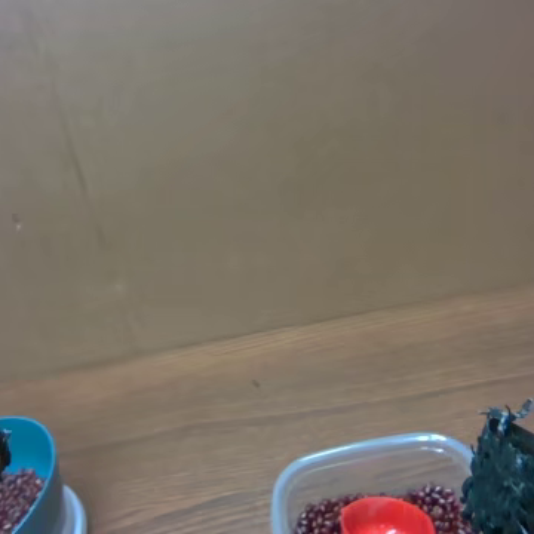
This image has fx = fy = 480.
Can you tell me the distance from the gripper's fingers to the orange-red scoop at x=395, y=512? ~328 millimetres.
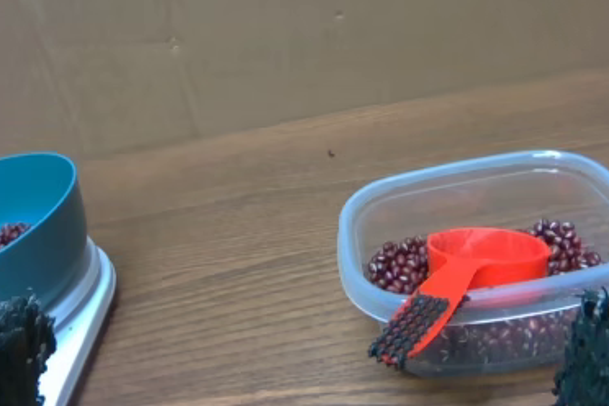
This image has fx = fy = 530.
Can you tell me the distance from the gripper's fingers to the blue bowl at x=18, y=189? ~404 millimetres.
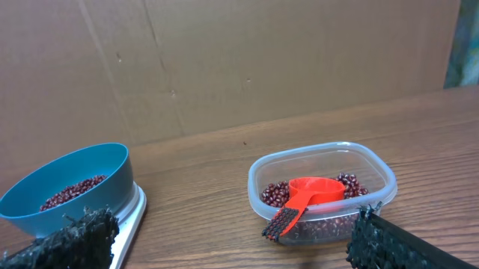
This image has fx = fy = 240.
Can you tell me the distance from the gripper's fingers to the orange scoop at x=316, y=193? ~190 millimetres.
